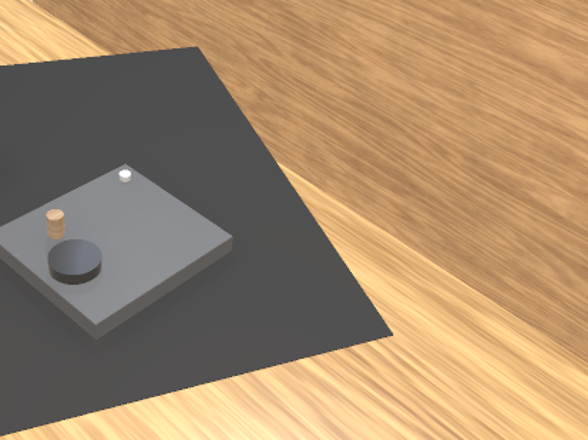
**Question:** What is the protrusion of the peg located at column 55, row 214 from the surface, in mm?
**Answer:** 24

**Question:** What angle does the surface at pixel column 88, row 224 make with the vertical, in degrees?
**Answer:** 90

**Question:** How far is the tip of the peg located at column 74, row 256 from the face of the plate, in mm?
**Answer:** 12

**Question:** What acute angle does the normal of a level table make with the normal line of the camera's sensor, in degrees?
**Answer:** 51

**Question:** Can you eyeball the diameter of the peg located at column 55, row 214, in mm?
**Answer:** 16

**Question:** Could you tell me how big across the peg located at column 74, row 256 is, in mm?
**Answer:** 48

